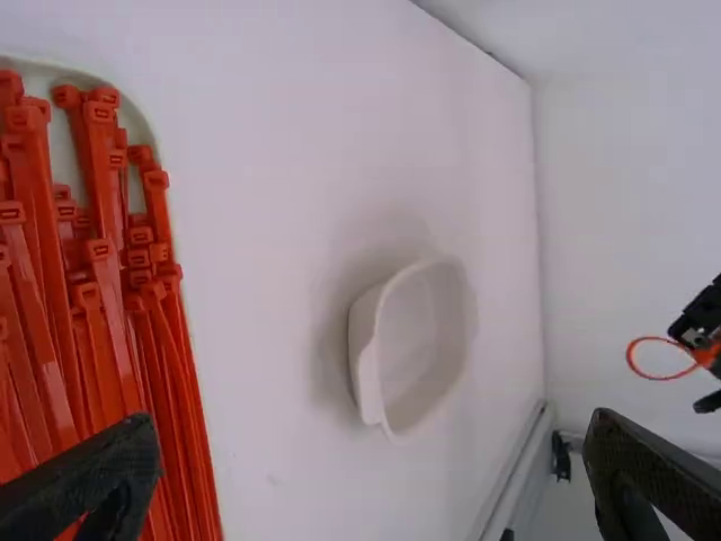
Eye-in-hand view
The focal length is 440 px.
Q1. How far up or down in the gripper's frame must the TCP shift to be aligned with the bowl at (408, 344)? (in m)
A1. down by 0.186

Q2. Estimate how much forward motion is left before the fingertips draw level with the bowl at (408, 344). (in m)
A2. 0.298

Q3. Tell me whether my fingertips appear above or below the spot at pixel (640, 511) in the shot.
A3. above

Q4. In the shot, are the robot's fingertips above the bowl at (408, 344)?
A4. no

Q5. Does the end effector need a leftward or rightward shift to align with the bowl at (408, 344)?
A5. right

